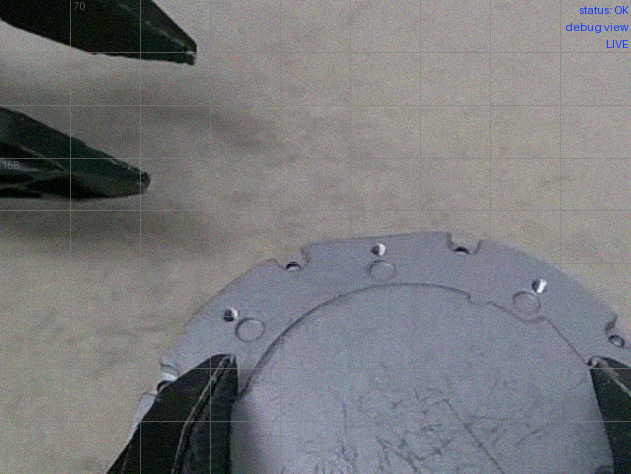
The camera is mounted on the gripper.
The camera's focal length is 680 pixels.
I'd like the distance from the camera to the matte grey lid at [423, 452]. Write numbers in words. nine centimetres
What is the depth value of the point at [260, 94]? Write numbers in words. eighteen centimetres
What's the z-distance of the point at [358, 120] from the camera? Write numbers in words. seventeen centimetres
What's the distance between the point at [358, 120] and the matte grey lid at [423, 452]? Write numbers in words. ten centimetres
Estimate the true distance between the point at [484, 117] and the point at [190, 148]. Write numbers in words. seven centimetres
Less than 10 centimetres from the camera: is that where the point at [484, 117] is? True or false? false
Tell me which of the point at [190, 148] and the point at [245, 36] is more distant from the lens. the point at [245, 36]
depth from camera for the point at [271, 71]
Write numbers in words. nineteen centimetres
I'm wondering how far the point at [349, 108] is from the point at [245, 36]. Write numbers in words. four centimetres
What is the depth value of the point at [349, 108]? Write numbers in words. seventeen centimetres
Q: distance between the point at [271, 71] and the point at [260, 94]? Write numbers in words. one centimetre
